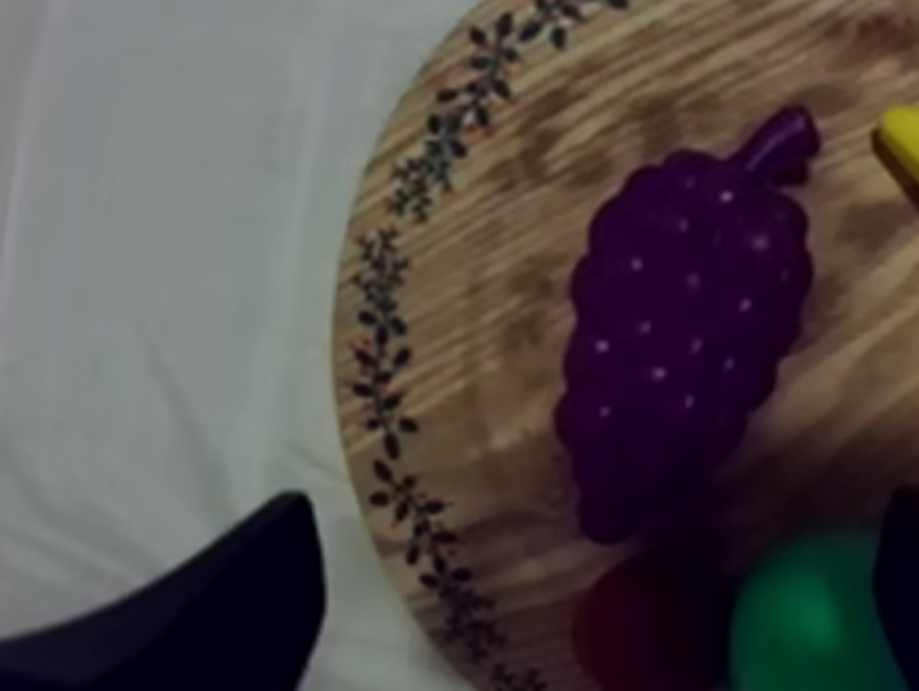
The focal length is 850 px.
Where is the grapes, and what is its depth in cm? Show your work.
Pixel: (689, 341)
Edge pixels: (573, 310), (796, 337)
Span in the image = √((796 - 573)² + (337 - 310)²) = 225 px
Physical span ≈ 6.5 cm
Depth = focal length × physical span / span in the image = 850 × 6.5 / 225 = 24.6 cm
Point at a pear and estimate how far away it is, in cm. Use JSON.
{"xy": [811, 622], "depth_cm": 21.2}
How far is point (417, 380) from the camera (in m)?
0.300
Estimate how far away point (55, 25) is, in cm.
37.1
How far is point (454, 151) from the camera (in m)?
0.292
